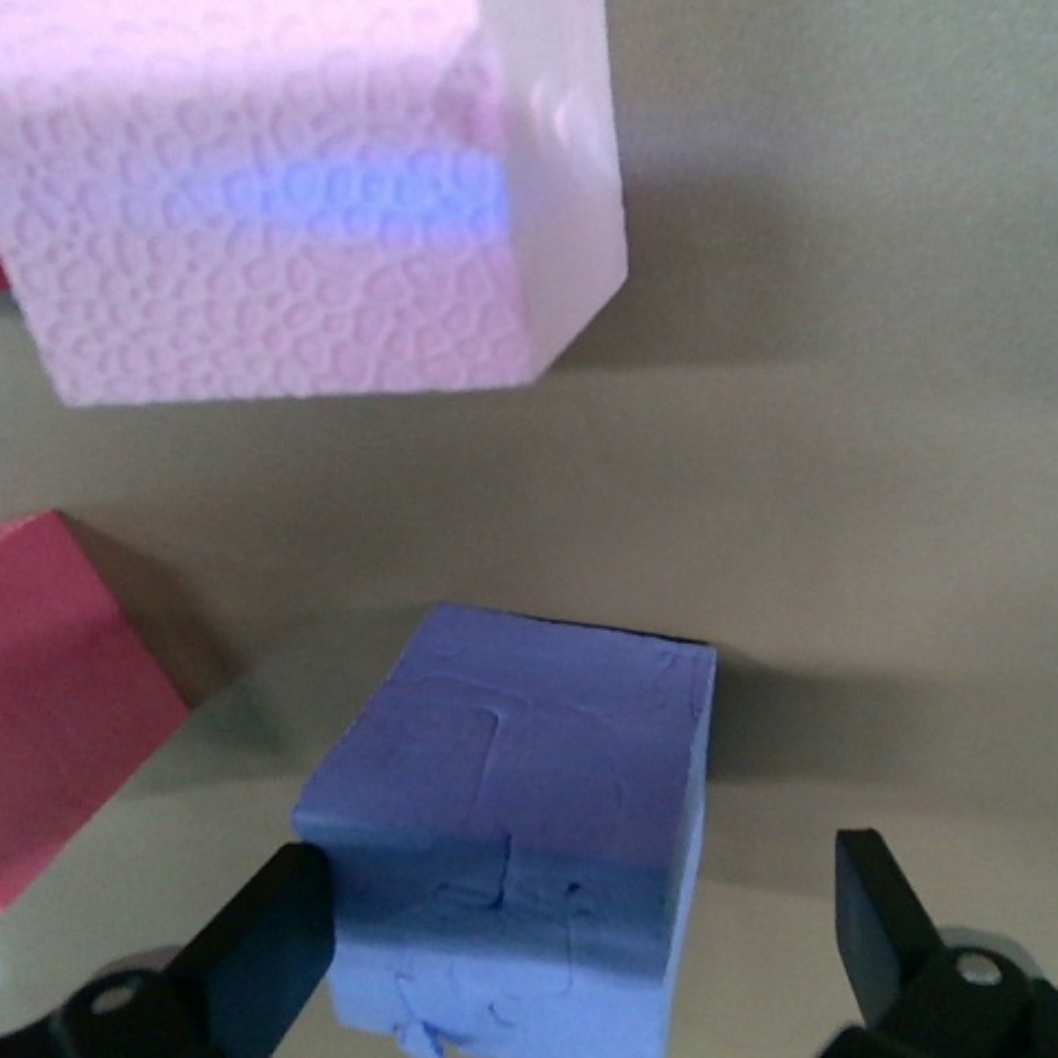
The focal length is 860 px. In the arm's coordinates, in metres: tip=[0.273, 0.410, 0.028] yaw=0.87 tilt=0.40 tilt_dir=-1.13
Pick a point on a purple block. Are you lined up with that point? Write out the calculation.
Purple block: at (508, 810)
Going straight down, the gripper lands at: (585, 843)
Gap right in the image ≈ -0.008 m
Gap up in the image ≈ 0.028 m
Image right, in the arm's axes = (cos(yaw), sin(yaw)) = (cos(0.87), sin(0.87)) = (0.645, 0.764)
Image up, in the arm's axes = (-sin(yaw), cos(yaw)) = (-0.764, 0.645)
Move = gap right * image right + gap up * image up = -0.008 * (0.645, 0.764) + 0.028 * (-0.764, 0.645) = (-0.027, 0.012) m
New position = tip + move = (0.273, 0.410) + (-0.027, 0.012) = (0.246, 0.422) m
Distance to move = sqrt((-0.027)^2 + 0.012^2) = 0.030 m
Lined up (within 0.02 m)? 0.030 >= 0.02, so no
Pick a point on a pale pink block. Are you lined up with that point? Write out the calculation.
Pale pink block: at (252, 197)
Going straight down, the gripper lands at: (585, 843)
Gap right in the image ≈ -0.023 m
Gap up in the image ≈ 0.119 m
Image right, in the arm's axes = (cos(yaw), sin(yaw)) = (cos(0.87), sin(0.87)) = (0.645, 0.764)
Image up, in the arm's axes = (-sin(yaw), cos(yaw)) = (-0.764, 0.645)
Move = gap right * image right + gap up * image up = -0.023 * (0.645, 0.764) + 0.119 * (-0.764, 0.645) = (-0.106, 0.059) m
New position = tip + move = (0.273, 0.410) + (-0.106, 0.059) = (0.167, 0.469) m
Distance to move = sqrt((-0.106)^2 + 0.059^2) = 0.121 m
Lined up (within 0.02 m)? 0.121 >= 0.02, so no
